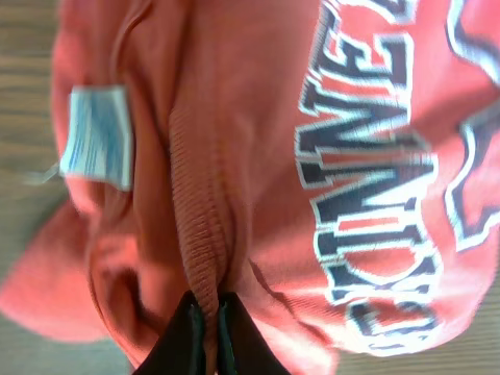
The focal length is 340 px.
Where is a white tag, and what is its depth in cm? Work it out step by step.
Pixel: (96, 159)
Edge pixels: (95, 89), (95, 179)
Span in the image = 179 − 89 = 90 px
True span ≈ 4.2 cm
Distance from the camera = focal length × true span / span in the image = 340 × 4.2 / 90 = 15.9 cm
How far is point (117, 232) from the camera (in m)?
0.15
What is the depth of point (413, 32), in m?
0.17
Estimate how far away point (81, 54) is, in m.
0.16
